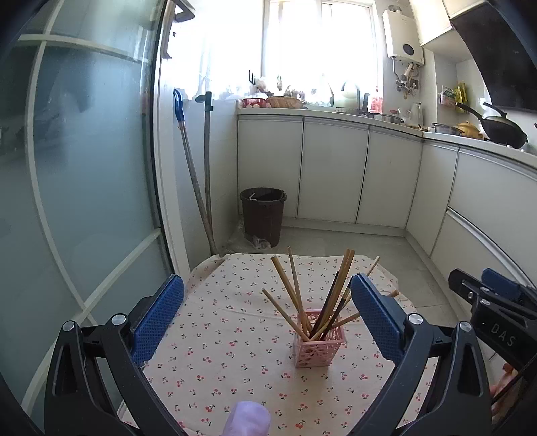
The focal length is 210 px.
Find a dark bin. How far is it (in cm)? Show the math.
Location: (261, 203)
Endpoints: (243, 212), (281, 219)
Apparent size = sqrt((281 - 243)**2 + (219 - 212)**2) = 39 px
True size ~ 21.3 cm
Depth = focal length * true size / apparent size = 210 * 21.3 / 39 = 114.7 cm
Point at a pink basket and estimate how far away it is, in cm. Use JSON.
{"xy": [318, 353], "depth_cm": 29.0}
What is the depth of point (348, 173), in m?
1.186
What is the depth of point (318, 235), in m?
1.325
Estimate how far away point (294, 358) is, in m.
0.337
